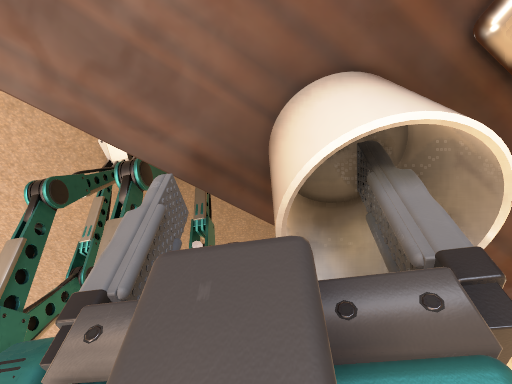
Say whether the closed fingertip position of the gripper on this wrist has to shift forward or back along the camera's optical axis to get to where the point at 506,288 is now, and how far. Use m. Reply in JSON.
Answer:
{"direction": "forward", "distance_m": 0.095}

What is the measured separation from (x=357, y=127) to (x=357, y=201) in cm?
10.6

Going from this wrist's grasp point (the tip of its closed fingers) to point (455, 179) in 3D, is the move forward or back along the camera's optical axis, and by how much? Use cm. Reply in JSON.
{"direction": "back", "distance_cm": 2.6}

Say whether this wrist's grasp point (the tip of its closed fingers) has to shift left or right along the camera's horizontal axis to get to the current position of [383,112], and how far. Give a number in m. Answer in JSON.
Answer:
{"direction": "right", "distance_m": 0.035}

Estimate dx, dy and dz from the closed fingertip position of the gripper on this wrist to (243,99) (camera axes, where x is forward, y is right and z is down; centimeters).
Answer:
(0.2, -1.2, -4.4)

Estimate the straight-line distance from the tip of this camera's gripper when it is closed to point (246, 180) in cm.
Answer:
3.2

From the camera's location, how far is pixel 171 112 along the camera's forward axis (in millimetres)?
163

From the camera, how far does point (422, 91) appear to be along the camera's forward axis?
160mm

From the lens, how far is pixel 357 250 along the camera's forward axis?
15.6 cm

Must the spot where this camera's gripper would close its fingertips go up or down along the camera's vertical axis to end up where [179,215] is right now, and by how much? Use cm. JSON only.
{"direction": "down", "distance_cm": 1.9}

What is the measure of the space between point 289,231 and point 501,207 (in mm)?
81

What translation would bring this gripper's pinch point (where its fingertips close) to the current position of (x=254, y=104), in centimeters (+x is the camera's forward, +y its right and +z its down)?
(0.4, -0.6, -4.2)

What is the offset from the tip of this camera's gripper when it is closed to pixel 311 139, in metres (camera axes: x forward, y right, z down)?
(-0.053, 0.015, -0.012)

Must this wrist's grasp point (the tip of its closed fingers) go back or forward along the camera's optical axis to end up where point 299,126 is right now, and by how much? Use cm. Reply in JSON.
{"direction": "back", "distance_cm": 3.6}

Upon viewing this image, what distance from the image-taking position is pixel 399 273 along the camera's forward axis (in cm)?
6.9

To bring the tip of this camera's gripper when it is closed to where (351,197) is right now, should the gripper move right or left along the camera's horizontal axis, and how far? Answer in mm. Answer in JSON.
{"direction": "right", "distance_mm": 56}

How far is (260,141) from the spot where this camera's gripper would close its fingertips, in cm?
2.8

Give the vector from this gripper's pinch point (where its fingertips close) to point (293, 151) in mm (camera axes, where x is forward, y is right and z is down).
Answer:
(-46, 9, -9)

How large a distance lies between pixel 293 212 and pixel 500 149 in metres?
0.091

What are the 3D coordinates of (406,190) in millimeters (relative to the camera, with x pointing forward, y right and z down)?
(107, 55, -1)
